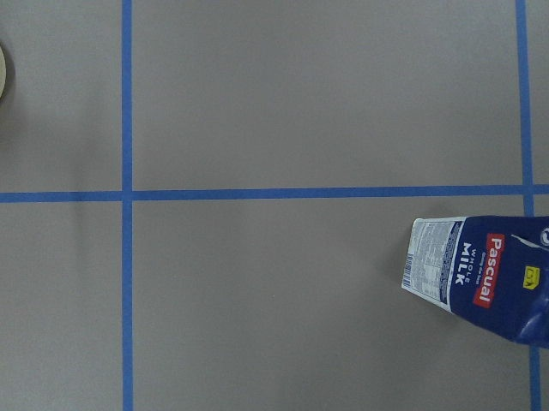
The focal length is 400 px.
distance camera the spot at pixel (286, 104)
About 40.3cm from the camera.

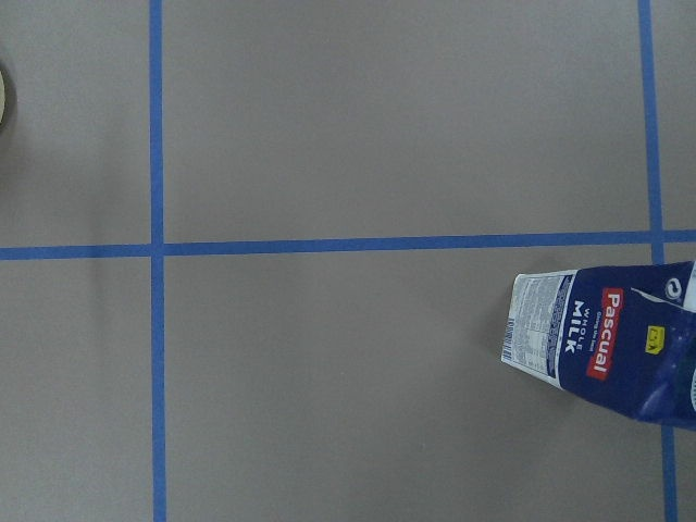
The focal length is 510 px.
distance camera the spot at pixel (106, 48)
About 41.3cm from the camera.

